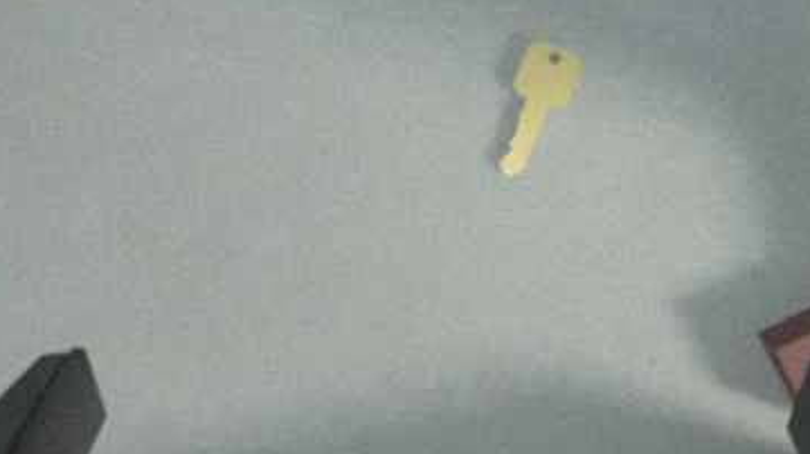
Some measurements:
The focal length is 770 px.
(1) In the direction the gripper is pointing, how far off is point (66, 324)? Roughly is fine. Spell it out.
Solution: twelve centimetres
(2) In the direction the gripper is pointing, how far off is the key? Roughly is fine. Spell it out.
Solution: fifteen centimetres
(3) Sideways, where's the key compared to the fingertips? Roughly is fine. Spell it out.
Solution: right: three centimetres
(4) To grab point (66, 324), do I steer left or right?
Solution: left
